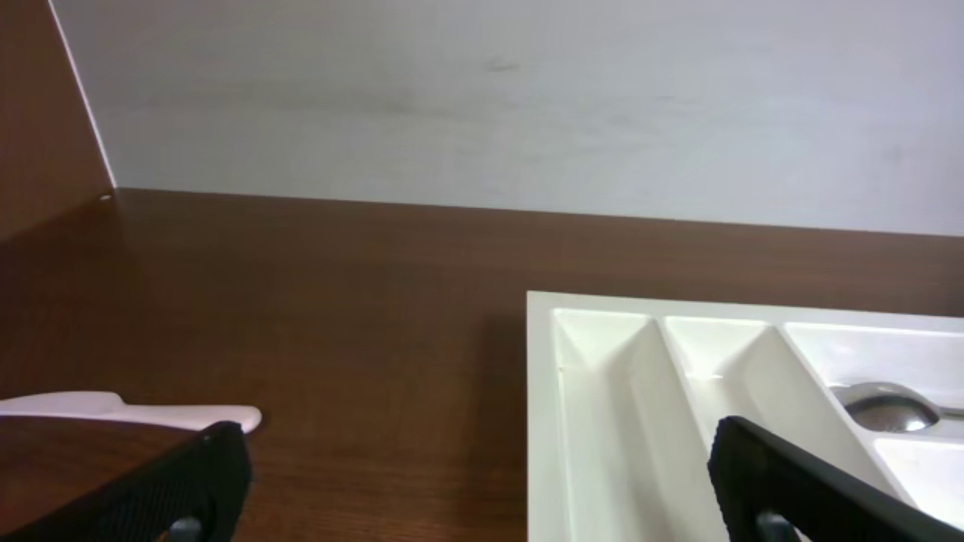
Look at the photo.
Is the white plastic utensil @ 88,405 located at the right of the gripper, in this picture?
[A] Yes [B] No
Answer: B
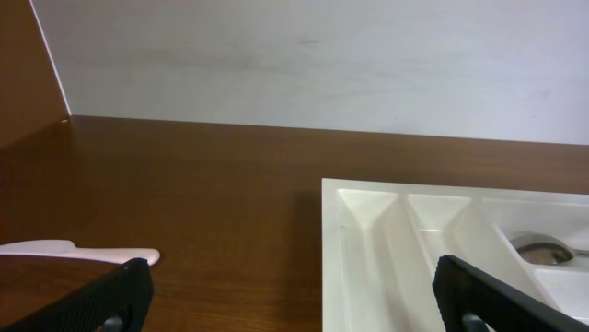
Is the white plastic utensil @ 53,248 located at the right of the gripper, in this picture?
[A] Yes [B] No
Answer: B
